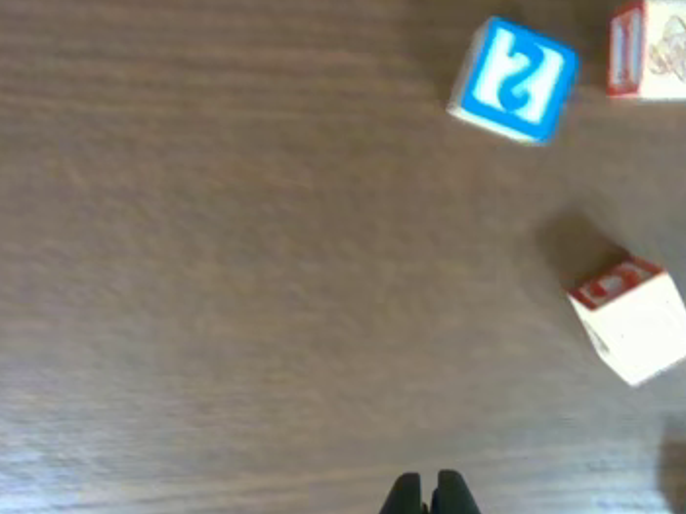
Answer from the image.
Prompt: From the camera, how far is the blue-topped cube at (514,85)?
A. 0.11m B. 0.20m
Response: B

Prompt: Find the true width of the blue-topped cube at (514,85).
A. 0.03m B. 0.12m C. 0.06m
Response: A

